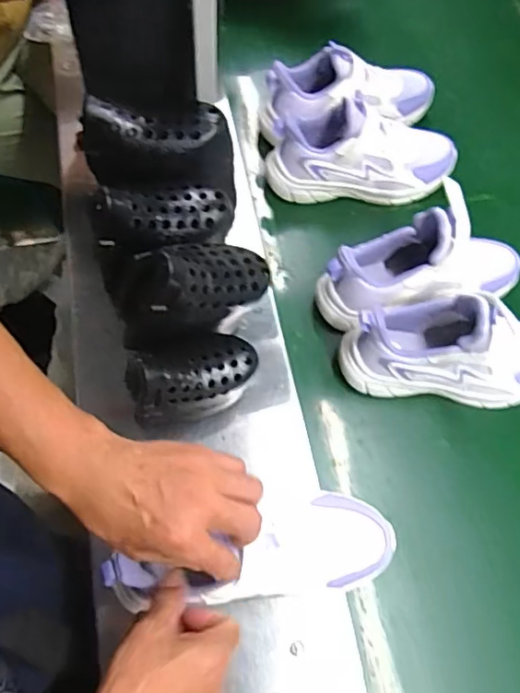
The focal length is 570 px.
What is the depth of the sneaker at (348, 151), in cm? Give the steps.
Edges: (264, 157), (457, 162)
True span across the view ~ 24.8 cm
Span in the image = sqrt((457 - 264)**2 + (162 - 157)**2) = 193 px
Distance from the camera = focal length * true span / span in the image = 570 * 24.8 / 193 = 73.2 cm
